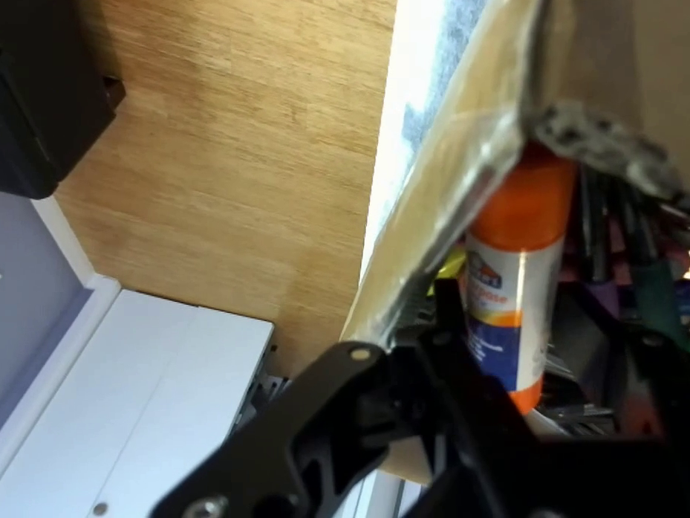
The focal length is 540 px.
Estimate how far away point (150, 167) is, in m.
1.841
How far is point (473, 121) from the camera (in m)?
0.091
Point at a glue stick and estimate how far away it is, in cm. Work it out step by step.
Pixel: (517, 280)
Edge pixels: (460, 272), (555, 286)
Size in the image = sqrt((555 - 460)^2 + (286 - 272)^2) = 96 px
Physical size ≈ 2.7 cm
Depth = focal length * physical size / size in the image = 540 * 2.7 / 96 = 15.2 cm
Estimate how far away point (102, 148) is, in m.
1.811
